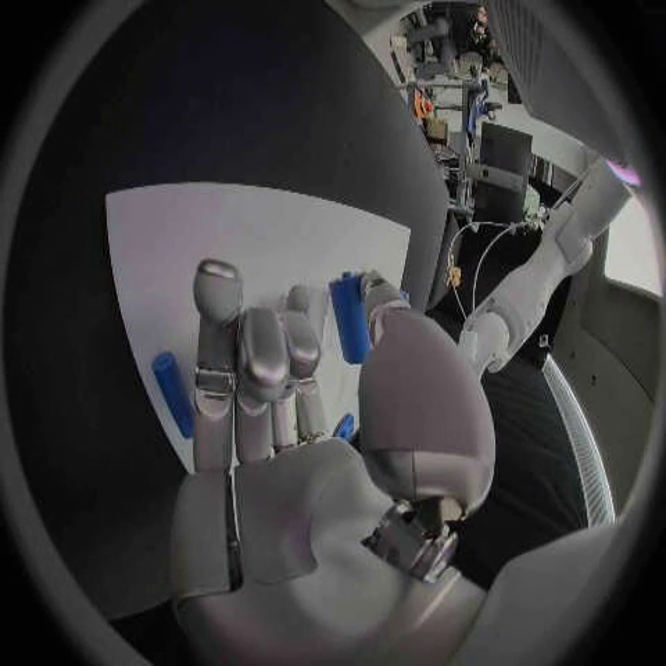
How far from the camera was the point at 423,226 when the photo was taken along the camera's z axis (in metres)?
0.37

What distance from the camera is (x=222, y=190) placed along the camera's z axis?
0.295 ft

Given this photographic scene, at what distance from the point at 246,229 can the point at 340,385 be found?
8.77 inches

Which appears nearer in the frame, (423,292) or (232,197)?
(232,197)

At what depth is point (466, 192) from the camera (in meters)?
0.91

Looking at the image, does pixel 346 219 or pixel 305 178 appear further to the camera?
pixel 346 219

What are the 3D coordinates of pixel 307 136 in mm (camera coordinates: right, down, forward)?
(-15, -122, 115)

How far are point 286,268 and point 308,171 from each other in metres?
0.07

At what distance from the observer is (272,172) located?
0.11 metres

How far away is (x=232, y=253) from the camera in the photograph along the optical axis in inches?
4.26

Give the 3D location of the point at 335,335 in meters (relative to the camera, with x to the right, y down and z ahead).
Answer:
(0.009, 0.003, 0.223)

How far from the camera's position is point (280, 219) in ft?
0.41

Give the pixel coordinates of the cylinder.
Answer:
[174, 393]

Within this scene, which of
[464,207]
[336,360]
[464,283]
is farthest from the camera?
[464,283]

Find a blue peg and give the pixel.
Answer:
(347,317)

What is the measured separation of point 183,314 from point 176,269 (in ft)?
0.07

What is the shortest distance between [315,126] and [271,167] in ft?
0.17

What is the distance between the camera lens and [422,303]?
565 millimetres

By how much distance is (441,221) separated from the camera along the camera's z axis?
1.596 ft
